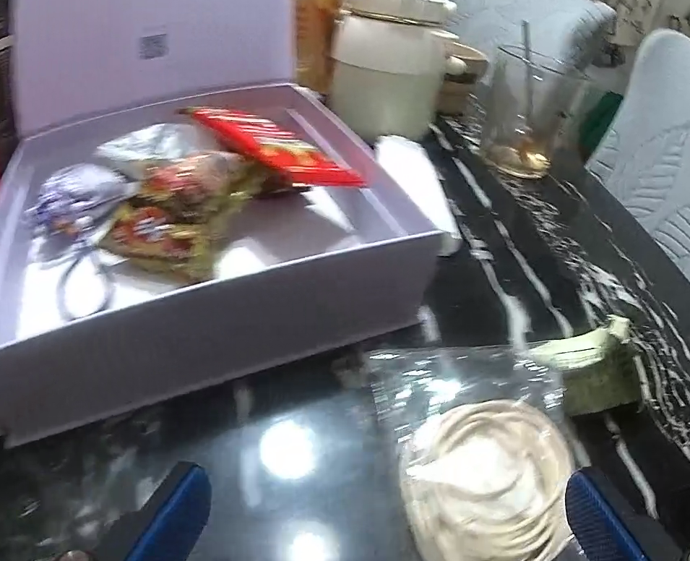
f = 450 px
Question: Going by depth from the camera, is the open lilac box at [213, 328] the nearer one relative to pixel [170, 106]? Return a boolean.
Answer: True

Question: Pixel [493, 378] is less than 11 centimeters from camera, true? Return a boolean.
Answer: False

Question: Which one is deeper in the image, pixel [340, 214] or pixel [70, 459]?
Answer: Between pixel [340, 214] and pixel [70, 459], the one that lies farther from the camera is pixel [340, 214].

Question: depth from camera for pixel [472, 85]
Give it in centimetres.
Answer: The camera's distance to pixel [472, 85] comes out to 45.3 centimeters.

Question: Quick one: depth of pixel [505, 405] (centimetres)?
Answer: Pixel [505, 405] is at a depth of 16.9 centimeters.

